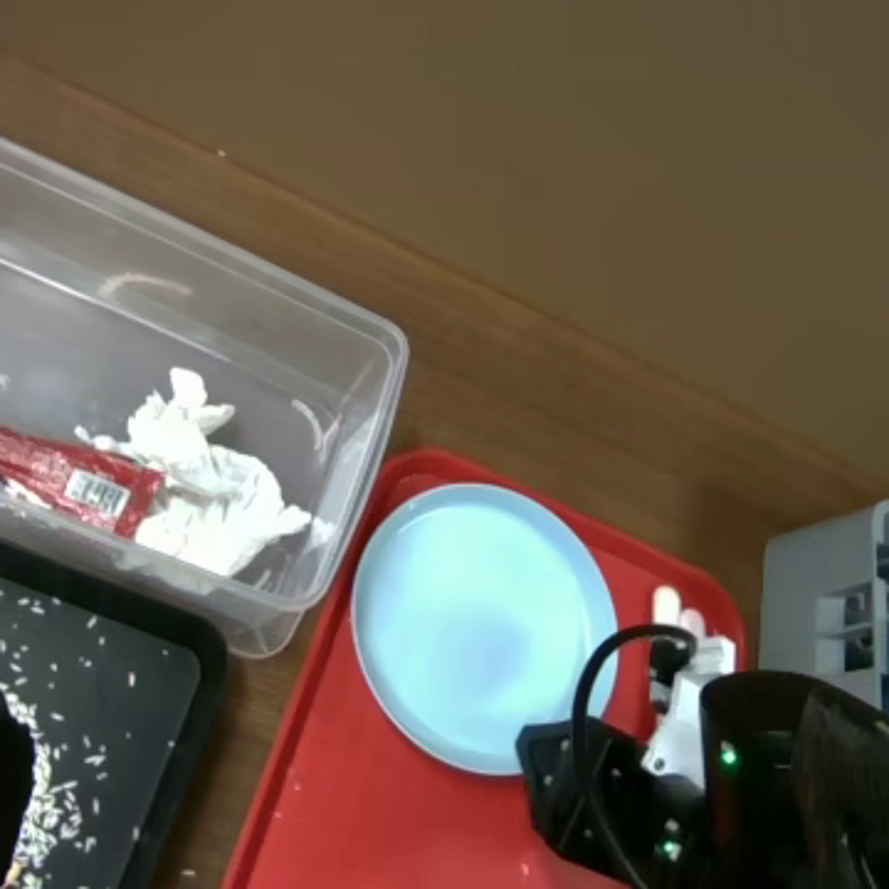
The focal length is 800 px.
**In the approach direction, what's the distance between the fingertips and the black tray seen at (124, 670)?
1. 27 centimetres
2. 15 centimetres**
1

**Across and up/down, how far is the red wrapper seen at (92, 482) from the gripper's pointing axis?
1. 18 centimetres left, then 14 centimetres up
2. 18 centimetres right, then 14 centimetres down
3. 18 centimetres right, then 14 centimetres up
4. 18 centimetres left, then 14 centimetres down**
4

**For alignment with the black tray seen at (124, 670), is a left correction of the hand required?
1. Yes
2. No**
1

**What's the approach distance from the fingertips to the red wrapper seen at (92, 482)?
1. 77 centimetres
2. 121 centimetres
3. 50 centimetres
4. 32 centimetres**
4

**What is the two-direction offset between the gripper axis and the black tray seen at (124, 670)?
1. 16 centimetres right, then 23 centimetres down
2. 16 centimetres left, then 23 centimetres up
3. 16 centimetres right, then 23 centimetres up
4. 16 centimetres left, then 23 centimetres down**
4

